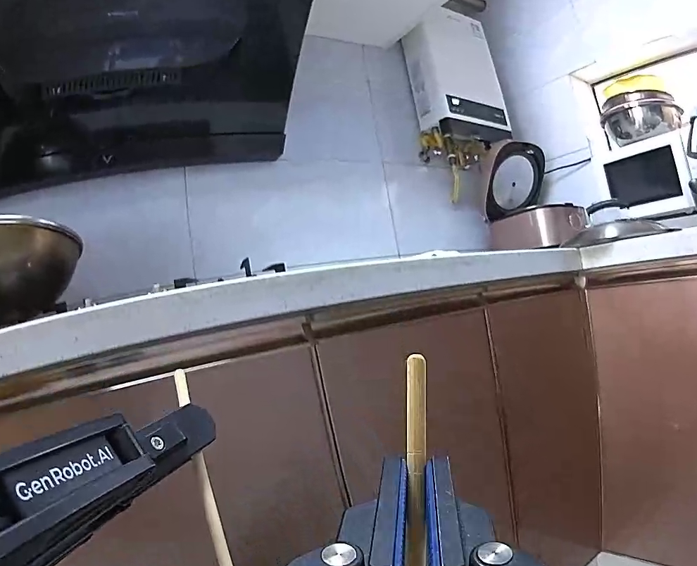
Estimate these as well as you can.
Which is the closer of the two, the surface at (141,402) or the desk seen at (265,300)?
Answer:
surface at (141,402)
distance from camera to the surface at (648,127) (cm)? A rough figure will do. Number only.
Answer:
106
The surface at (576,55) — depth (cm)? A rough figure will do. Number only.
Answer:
127
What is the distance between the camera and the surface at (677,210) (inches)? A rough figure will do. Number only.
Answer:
39
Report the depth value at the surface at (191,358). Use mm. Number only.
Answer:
428
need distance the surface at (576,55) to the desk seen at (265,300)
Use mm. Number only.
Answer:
1470
